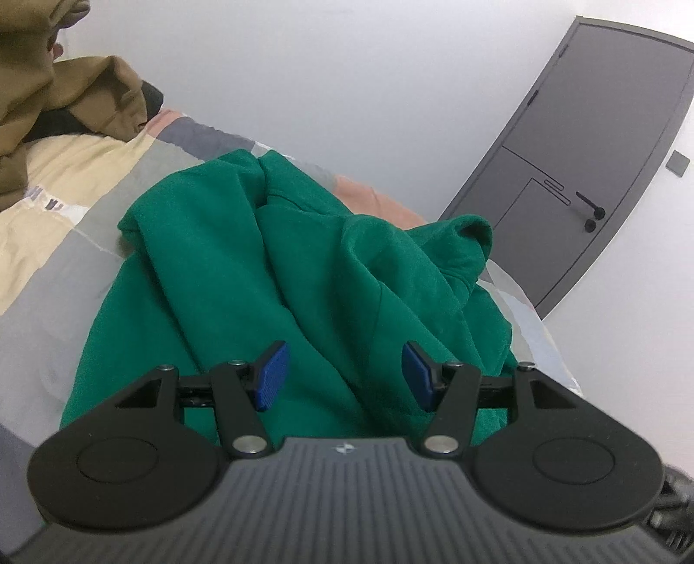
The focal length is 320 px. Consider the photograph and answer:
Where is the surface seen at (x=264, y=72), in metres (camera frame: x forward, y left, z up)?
(1.212, 0.367, 0.955)

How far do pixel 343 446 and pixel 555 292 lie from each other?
1367mm

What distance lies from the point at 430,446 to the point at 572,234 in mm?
1414

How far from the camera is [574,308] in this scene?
102.6 cm

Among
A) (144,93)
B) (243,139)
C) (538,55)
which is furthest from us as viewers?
(538,55)

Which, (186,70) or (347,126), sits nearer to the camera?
(186,70)

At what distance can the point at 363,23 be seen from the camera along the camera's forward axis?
1.13 meters

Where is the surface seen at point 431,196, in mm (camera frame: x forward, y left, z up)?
(1835, -502, 519)

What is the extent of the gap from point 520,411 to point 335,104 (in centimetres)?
159.0

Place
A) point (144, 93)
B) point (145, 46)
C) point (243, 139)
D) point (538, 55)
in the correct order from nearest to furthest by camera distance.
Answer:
1. point (144, 93)
2. point (243, 139)
3. point (145, 46)
4. point (538, 55)

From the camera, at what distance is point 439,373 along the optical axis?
0.365ft

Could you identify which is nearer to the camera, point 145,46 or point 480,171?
point 145,46

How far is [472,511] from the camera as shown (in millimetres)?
42

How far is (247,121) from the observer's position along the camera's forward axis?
4.450 ft

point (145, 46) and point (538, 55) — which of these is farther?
point (538, 55)

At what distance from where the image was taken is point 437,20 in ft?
3.74

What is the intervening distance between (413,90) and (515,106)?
662 millimetres

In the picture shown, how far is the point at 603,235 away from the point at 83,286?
1.45 metres

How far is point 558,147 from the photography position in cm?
122.6

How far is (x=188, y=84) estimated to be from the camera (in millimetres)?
1157

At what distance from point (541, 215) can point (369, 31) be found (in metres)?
1.15

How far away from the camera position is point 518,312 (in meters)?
0.62

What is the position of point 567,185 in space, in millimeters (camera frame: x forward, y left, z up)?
(1163, -982, 443)
